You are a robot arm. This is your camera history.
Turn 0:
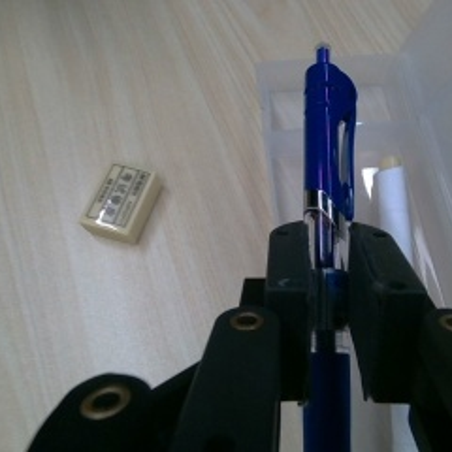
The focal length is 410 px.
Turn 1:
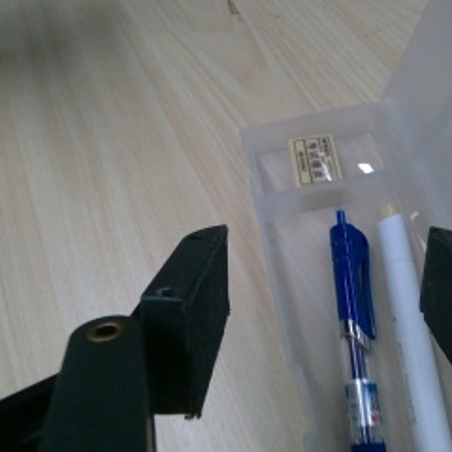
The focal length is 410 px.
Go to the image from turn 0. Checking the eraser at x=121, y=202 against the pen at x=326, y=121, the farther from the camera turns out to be the eraser.
